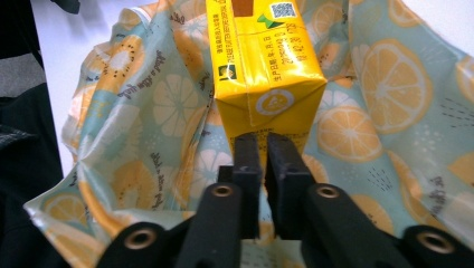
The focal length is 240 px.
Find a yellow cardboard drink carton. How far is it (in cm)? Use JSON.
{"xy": [268, 78], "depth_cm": 8.6}
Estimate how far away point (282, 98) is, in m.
0.090
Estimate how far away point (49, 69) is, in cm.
25.6
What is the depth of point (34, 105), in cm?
30.7
